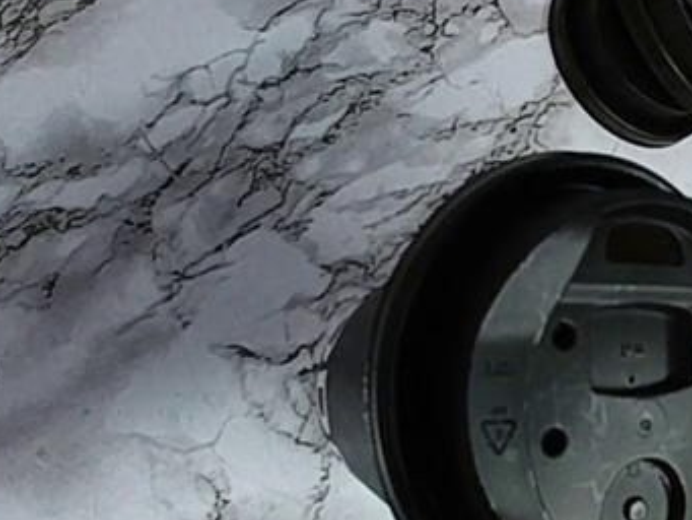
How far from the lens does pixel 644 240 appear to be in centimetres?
11.0

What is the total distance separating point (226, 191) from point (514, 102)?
11.6cm

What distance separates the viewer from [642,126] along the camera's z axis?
0.26 metres

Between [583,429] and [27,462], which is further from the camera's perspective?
[27,462]

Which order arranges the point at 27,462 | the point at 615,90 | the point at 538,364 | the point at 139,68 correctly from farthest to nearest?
the point at 615,90, the point at 139,68, the point at 27,462, the point at 538,364

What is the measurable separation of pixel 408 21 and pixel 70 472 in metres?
0.20

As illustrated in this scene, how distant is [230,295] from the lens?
214 millimetres

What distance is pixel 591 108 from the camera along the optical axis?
0.854 ft

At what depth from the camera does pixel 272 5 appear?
235mm

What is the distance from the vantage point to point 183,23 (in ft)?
0.74

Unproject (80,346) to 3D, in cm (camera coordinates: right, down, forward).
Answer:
(-8.2, 2.6, 19.9)

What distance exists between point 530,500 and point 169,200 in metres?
0.15

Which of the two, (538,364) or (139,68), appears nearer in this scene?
(538,364)

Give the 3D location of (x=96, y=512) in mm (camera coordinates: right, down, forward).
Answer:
(-78, 75, 191)

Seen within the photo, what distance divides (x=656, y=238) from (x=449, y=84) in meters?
0.15

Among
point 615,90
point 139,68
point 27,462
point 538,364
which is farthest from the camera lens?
point 615,90

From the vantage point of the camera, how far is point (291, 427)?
0.21m

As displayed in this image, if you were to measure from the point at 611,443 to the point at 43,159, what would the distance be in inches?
7.22

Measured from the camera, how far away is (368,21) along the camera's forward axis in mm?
244

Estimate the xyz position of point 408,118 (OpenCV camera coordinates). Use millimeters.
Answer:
(22, -50, 241)

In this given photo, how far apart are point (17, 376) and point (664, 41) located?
25.7 cm

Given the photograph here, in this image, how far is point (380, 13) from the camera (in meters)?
0.25

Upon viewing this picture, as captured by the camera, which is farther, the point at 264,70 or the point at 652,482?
the point at 264,70
